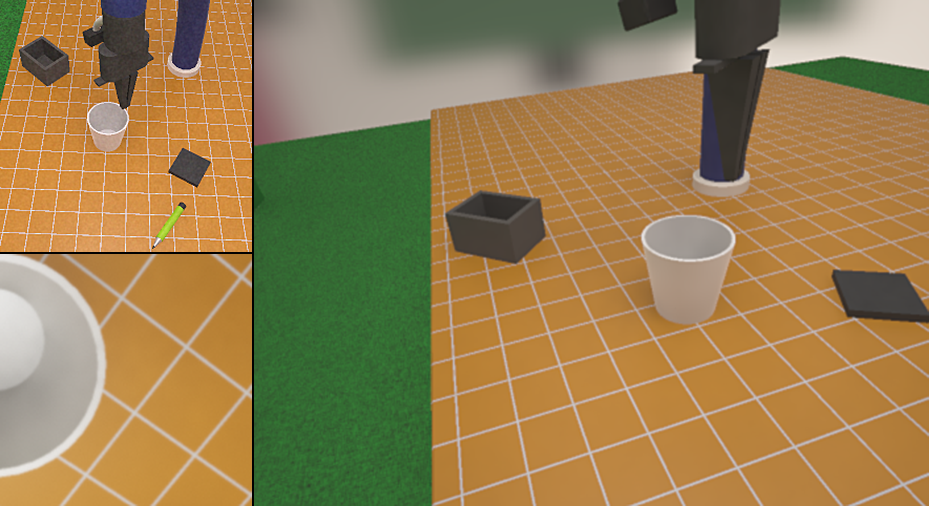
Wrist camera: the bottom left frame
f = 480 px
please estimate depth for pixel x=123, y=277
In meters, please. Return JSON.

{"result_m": 0.275}

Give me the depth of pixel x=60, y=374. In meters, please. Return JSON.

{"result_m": 0.235}

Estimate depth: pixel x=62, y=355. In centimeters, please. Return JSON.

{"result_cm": 23.7}

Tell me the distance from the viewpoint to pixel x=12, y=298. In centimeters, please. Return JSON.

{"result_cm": 25.7}

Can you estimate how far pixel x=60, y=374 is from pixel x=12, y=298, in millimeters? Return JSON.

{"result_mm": 57}

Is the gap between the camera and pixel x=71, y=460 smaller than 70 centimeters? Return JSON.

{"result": true}

